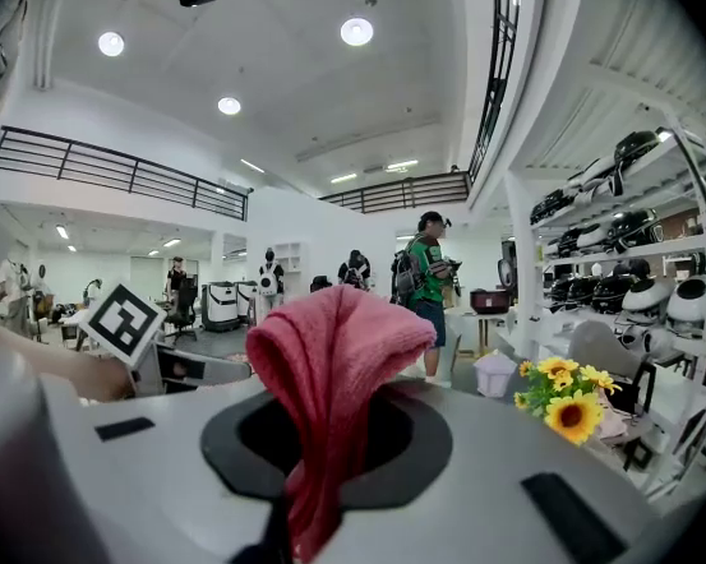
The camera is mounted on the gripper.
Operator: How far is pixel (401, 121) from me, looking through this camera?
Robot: ~15.4 ft.
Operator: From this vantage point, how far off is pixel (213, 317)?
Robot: ~10.2 ft.
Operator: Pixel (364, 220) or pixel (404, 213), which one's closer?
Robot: Pixel (364, 220).
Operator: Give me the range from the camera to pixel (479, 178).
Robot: ~9.3 ft.
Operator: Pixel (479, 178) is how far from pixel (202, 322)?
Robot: ~19.8 ft.
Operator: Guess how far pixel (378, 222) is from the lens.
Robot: ~11.4 ft.
